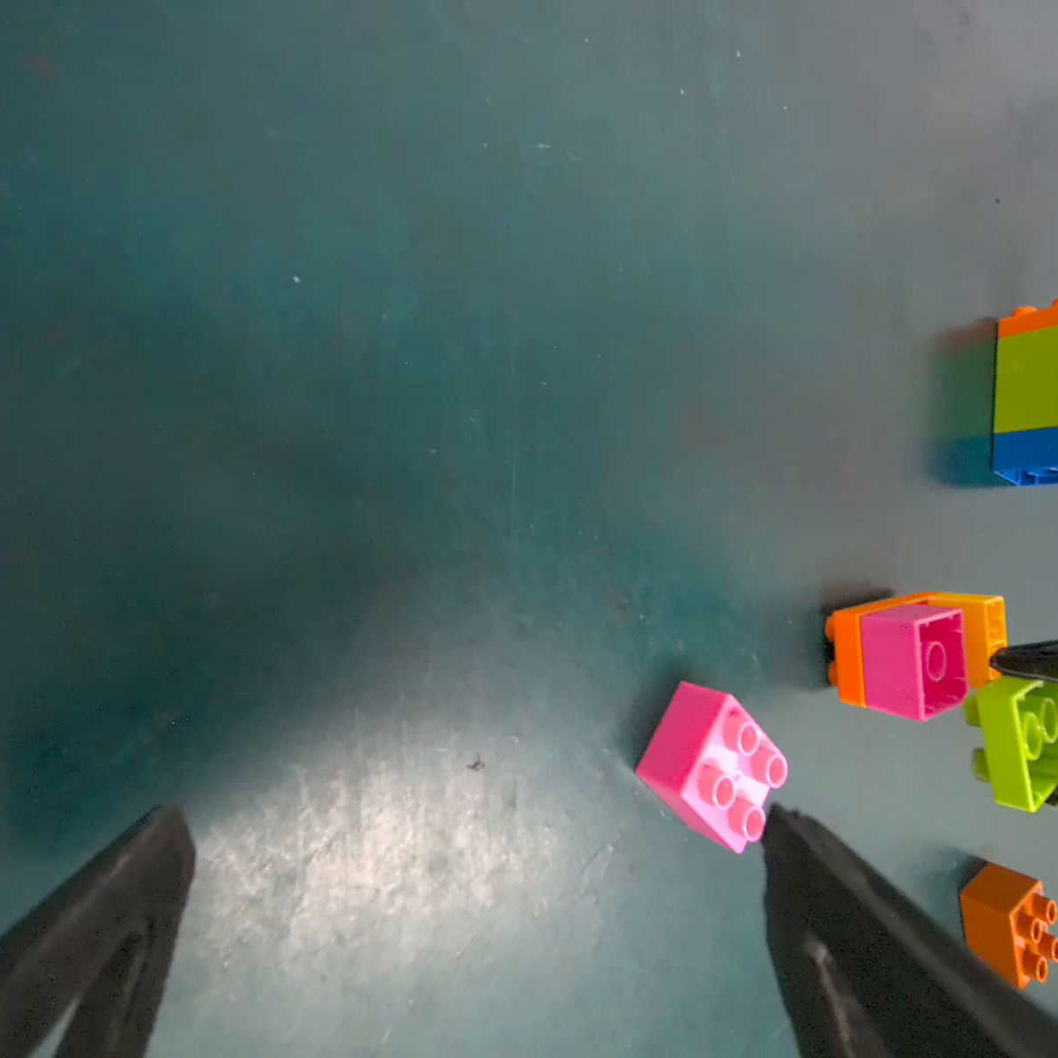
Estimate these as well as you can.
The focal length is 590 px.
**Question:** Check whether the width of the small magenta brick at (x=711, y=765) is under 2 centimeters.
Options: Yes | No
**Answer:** No

